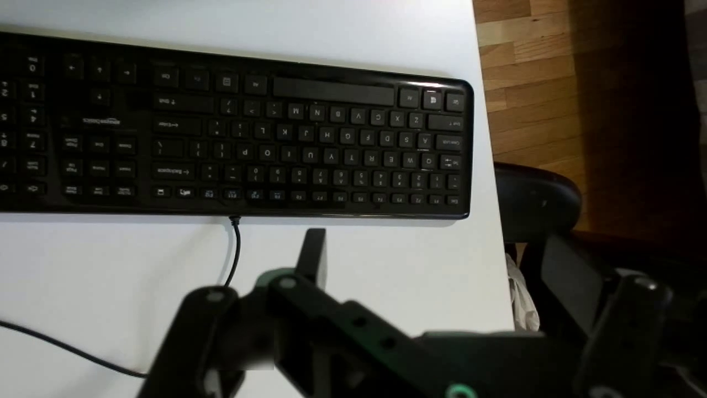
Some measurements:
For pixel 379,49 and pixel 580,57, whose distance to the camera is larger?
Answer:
Pixel 580,57, it's more distant.
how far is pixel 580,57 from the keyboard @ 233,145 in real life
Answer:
About 1305mm.
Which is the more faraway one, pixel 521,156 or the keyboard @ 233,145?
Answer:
That would be pixel 521,156.
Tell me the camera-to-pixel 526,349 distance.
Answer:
Looks like 91mm.
